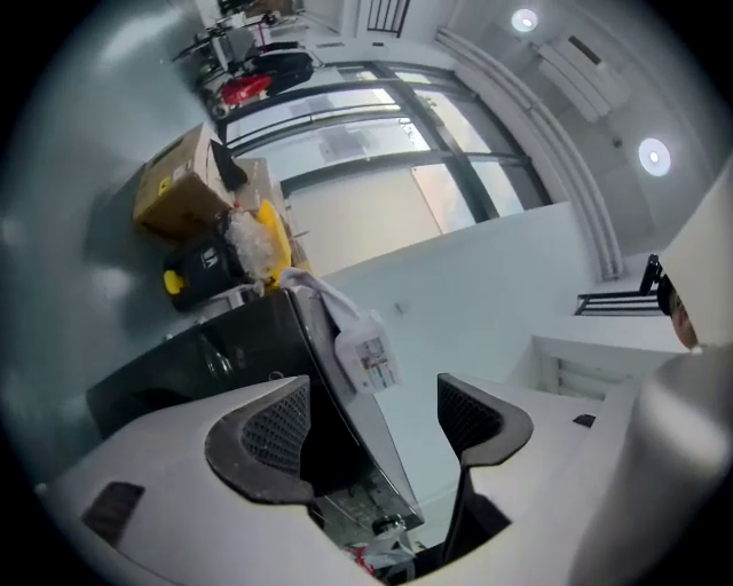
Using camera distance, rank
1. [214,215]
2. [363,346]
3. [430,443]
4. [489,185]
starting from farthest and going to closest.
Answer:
[489,185] → [430,443] → [214,215] → [363,346]

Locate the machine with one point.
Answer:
[228,355]

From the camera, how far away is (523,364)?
1141 millimetres

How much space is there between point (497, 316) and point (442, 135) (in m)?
1.988

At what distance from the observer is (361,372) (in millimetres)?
283

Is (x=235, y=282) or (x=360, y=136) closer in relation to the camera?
(x=235, y=282)

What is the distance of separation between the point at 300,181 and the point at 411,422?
2.122 meters

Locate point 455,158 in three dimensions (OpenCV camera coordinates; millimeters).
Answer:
(935, -1413, 1490)

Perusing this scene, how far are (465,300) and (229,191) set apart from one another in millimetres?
1602

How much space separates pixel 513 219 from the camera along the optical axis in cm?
123.9

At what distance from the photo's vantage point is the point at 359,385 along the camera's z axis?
0.287 meters

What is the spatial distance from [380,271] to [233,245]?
2.611 ft

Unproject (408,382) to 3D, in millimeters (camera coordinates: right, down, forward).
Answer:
(262, 619, 1046)

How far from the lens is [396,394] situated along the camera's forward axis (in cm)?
103.4

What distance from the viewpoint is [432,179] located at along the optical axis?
1538mm

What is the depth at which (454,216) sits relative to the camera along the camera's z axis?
152.0cm

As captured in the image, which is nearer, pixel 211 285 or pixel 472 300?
pixel 211 285

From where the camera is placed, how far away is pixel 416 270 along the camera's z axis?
43.15 inches
